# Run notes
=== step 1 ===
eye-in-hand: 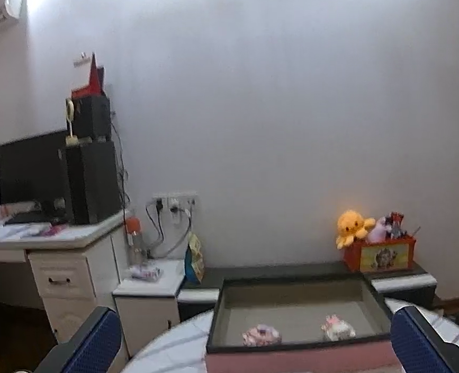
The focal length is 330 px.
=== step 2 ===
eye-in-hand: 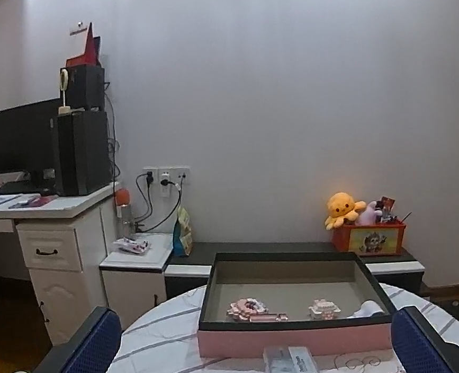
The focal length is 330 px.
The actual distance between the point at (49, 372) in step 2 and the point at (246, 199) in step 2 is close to 155 cm.
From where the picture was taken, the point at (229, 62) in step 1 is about 154 cm away.
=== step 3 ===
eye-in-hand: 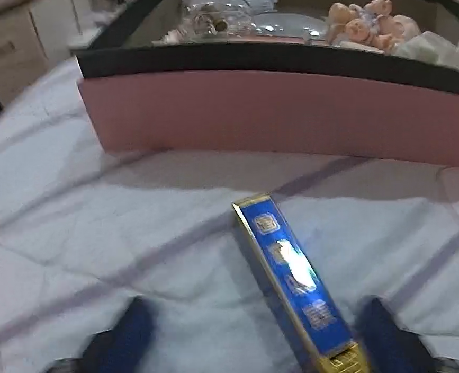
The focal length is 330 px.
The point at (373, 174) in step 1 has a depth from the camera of 153 cm.
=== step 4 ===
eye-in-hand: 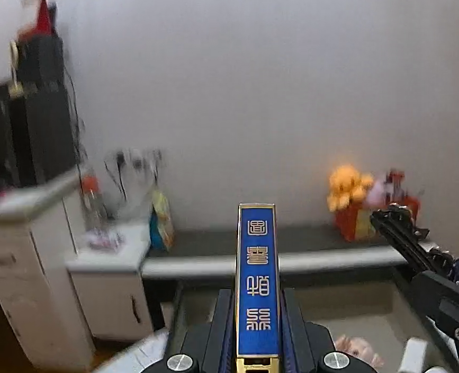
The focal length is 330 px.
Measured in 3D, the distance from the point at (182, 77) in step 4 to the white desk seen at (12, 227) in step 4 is 85 cm.
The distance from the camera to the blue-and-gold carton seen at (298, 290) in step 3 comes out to 10 cm.
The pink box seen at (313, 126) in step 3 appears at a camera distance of 15 cm.
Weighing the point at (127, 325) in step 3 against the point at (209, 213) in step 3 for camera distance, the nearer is the point at (127, 325) in step 3.
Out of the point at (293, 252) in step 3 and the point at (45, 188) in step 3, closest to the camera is the point at (293, 252) in step 3.
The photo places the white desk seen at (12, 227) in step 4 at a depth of 88 cm.
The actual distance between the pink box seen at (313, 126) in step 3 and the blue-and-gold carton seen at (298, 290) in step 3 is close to 8 cm.
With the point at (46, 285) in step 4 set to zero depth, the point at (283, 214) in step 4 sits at 47 cm.
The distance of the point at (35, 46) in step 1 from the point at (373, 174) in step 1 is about 210 cm.
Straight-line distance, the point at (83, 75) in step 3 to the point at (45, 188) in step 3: 6 cm.
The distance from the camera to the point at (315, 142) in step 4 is 133 cm.
